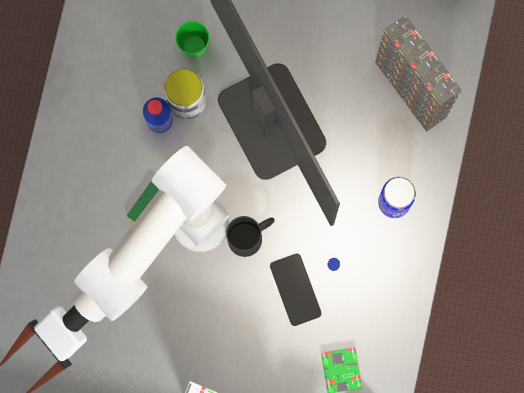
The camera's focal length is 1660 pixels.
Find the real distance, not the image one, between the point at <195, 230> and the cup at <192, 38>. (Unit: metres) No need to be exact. 0.5 meters
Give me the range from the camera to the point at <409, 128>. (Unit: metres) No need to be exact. 3.6 meters
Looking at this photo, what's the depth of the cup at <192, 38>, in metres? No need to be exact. 3.6 meters
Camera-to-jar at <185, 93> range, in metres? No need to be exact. 3.5 meters
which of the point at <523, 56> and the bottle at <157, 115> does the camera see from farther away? The point at <523, 56>
